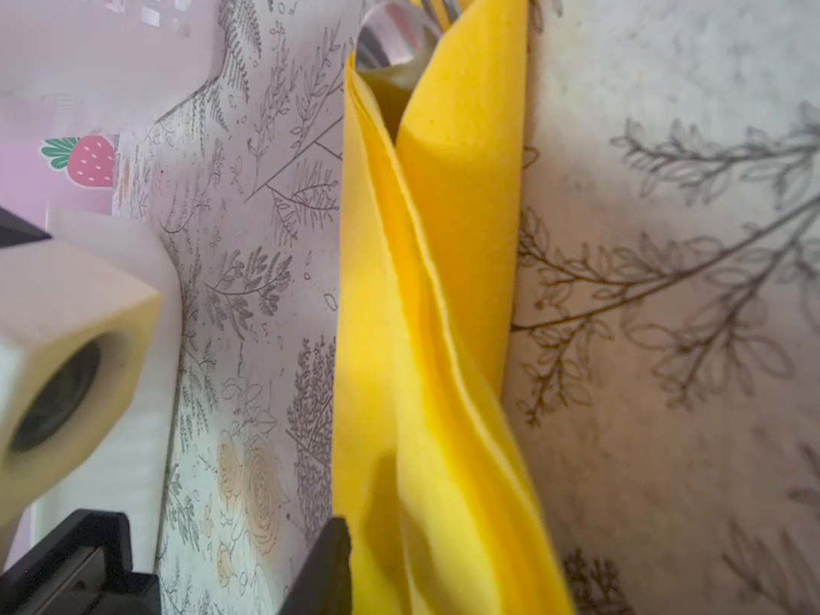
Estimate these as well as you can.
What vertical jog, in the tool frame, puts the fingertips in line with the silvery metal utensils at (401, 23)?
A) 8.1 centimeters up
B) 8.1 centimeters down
A
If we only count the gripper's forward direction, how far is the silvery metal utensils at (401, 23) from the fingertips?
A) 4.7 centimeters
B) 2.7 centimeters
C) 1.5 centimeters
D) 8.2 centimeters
A
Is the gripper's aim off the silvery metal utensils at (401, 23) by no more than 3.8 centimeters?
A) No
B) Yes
A
